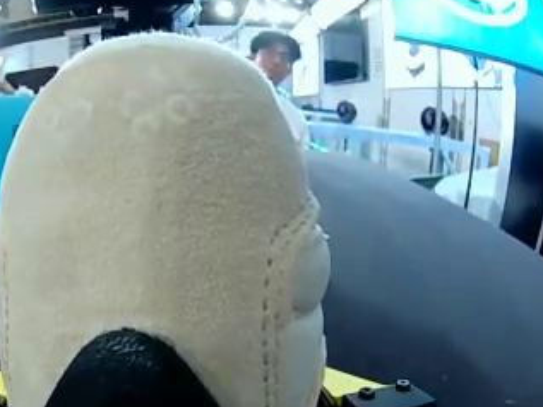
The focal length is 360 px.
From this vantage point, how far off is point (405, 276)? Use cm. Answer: around 26.5 cm
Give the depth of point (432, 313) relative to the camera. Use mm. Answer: around 214 mm
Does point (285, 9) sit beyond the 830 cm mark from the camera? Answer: no
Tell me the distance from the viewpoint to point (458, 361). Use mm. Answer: around 166 mm
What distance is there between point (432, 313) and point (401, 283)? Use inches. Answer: around 1.7 in
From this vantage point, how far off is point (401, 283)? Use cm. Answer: around 25.4 cm
